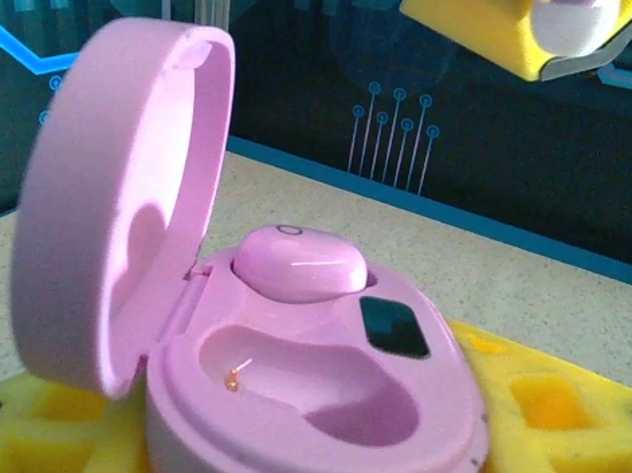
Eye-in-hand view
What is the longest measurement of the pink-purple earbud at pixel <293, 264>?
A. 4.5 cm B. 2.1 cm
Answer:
B
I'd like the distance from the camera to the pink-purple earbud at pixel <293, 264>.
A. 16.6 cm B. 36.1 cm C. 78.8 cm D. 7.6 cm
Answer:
D
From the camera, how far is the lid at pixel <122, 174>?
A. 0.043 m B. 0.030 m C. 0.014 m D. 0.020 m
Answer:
A
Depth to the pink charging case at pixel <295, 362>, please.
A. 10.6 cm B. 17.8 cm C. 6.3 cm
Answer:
C
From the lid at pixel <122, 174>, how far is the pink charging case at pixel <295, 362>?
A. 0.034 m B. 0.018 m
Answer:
A
